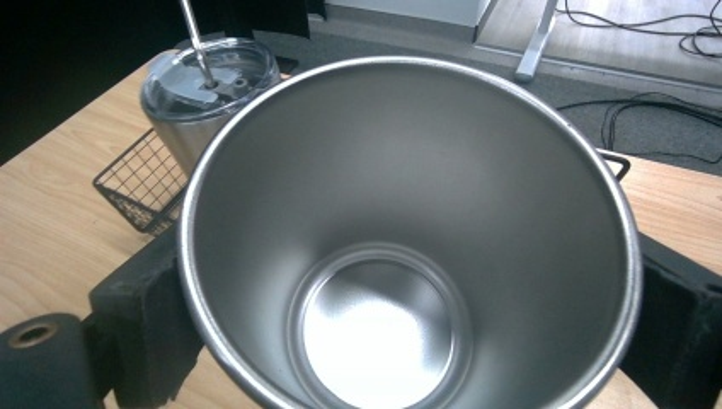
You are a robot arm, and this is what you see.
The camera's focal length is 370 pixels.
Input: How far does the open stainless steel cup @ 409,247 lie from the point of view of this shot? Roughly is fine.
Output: 4 inches
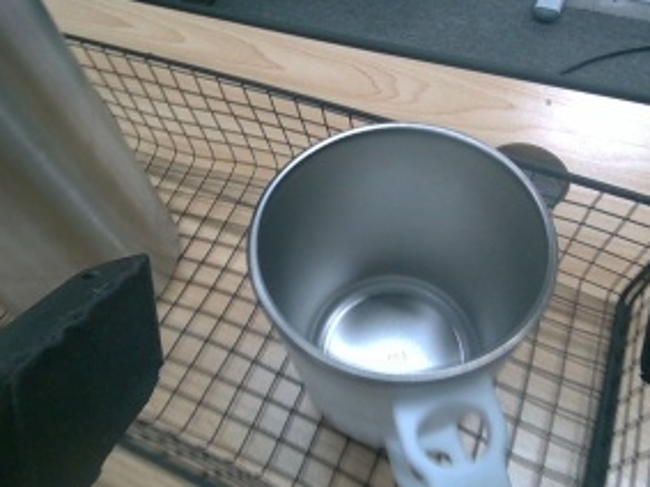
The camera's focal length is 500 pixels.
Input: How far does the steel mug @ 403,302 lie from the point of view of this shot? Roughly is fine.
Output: 9 inches
